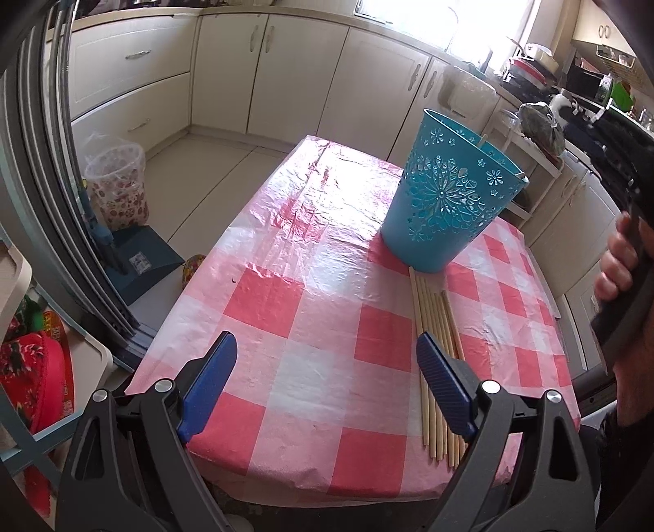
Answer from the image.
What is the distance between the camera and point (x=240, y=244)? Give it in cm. 23.0
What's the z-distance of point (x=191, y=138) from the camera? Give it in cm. 118.3
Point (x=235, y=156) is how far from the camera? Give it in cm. 115.1
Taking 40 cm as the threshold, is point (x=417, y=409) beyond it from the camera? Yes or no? no
